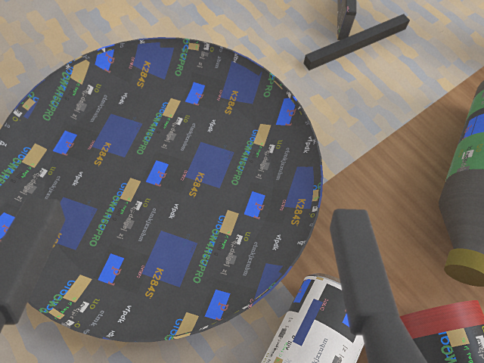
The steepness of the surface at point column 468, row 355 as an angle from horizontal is 6 deg.
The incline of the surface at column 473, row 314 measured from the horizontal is 23 deg.
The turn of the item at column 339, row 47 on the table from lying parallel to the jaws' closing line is 30 deg.
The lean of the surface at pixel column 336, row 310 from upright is 87 deg.
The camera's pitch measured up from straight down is 25 deg.
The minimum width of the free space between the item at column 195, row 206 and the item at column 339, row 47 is 5.2 cm.
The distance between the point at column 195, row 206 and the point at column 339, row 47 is 21.1 cm.
